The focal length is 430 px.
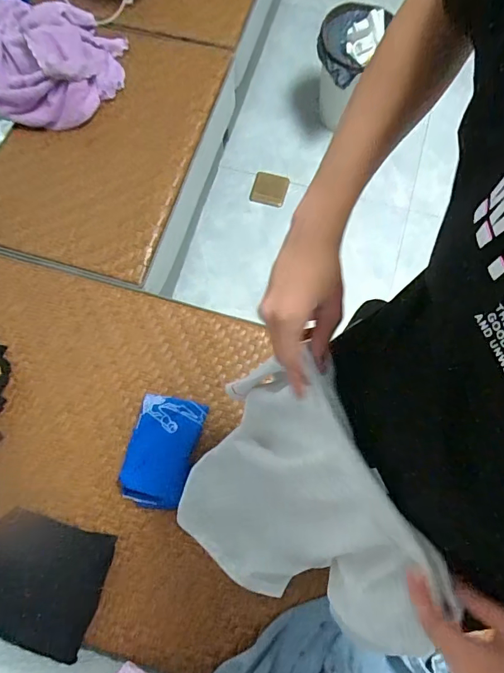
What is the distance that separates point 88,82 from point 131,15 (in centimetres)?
27.8

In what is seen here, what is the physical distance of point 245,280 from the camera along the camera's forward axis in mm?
1366

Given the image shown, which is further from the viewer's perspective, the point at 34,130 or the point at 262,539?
the point at 34,130

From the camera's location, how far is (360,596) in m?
0.427

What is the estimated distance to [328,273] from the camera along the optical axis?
0.384 m

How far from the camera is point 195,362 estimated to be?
2.999ft

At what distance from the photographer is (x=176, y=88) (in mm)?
1126

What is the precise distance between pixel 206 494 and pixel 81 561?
0.876 ft

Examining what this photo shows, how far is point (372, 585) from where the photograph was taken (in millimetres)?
414

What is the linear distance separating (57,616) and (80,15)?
1294mm

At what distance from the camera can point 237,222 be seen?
57.65 inches

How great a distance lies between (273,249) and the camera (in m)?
1.414

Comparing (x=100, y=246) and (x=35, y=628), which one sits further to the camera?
(x=100, y=246)

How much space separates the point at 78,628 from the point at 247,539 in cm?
33.9

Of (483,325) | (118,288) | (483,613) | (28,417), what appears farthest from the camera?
(118,288)

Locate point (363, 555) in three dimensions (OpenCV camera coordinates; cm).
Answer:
(11.0, 21.5, 40.9)

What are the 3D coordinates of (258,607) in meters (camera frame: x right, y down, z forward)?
(0.012, 0.499, 0.759)

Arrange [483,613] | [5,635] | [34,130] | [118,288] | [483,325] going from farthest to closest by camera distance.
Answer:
[34,130]
[118,288]
[5,635]
[483,613]
[483,325]

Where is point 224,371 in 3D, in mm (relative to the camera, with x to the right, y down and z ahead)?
(-57, 77, 908)

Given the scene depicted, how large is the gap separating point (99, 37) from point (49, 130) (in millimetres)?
258

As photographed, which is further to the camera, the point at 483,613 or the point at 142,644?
the point at 142,644

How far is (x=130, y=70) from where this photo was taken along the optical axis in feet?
3.698

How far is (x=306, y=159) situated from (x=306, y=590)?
52.00 inches
